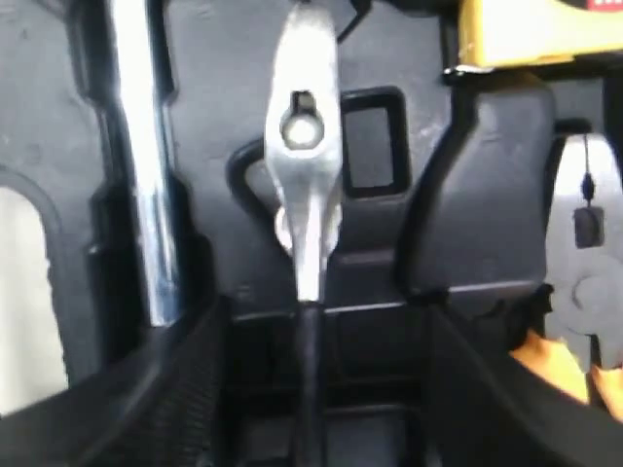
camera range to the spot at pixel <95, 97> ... 11.6 centimeters
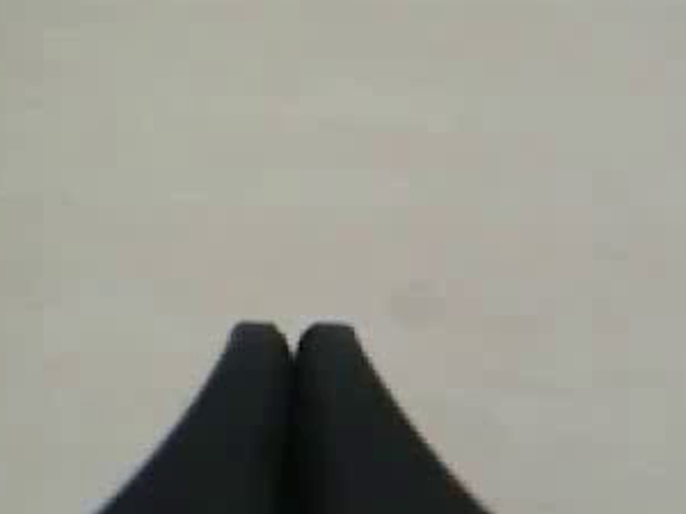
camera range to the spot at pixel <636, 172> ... 44.7 centimeters
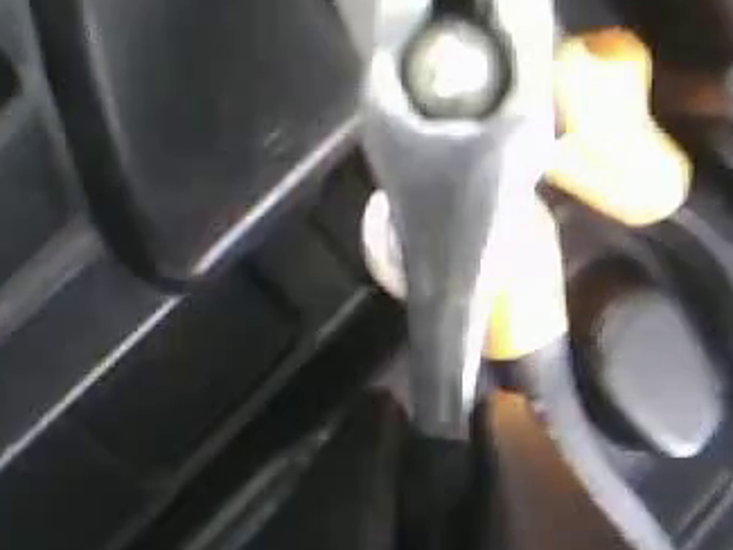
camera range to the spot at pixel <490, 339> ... 15.9 centimeters
